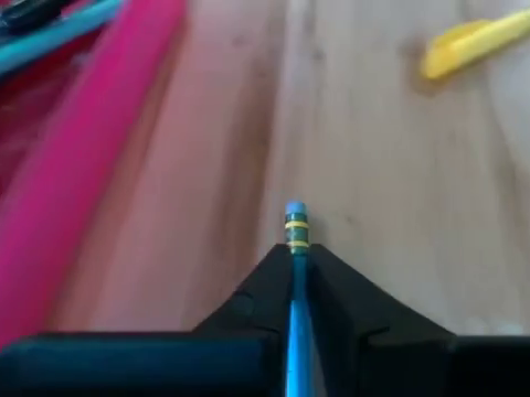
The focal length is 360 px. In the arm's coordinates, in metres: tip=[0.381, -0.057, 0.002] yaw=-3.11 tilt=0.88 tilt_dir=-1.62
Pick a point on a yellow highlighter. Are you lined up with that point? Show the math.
Yellow highlighter: pixel (481, 36)
Going straight down, the gripper lands at: (299, 271)
Error right in the picture ≈ 0.087 m
Error up in the picture ≈ 0.108 m
Picture right, in the arm's axes = (cos(yaw), sin(yaw)) = (cos(-3.11), sin(-3.11)) = (-1.000, -0.032)
Picture up, in the arm's axes = (-sin(yaw), cos(yaw)) = (0.032, -1.000)
Move = error right × picture right + error up × picture up = 0.087 × (-1.000, -0.032) + 0.108 × (0.032, -1.000) = (-0.084, -0.111) m
Target = tip + move = (0.381, -0.057) + (-0.084, -0.111) = (0.297, -0.168) m
Length of the move = √((-0.084)² + (-0.111)²) = 0.139 m
Lined up (within 0.02 m)? 0.139 ≥ 0.02, so no
